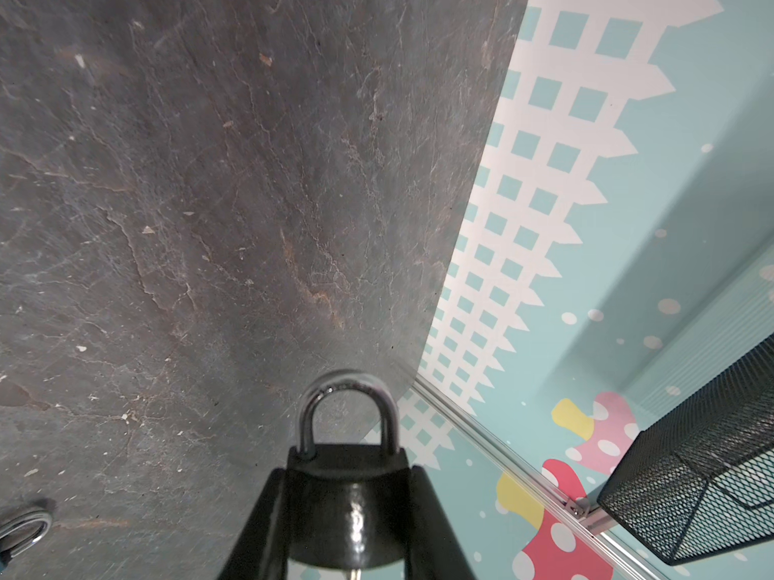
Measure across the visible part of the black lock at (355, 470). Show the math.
Real size ≈ 3.1 cm
Opposite edges: (287, 470), (409, 470)
Size in the image = 409 − 287 = 122 px
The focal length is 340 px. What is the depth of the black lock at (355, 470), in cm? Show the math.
Distance = focal length × real size ÷ size in the image = 340 × 3.1 ÷ 122 = 8.6 cm
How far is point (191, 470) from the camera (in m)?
0.342
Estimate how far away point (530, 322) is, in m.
0.592
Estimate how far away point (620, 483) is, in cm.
42.3
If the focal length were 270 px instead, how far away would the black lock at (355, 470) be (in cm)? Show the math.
Distance = focal length × real size ÷ size in the image = 270 × 3.1 ÷ 122 = 6.9 cm
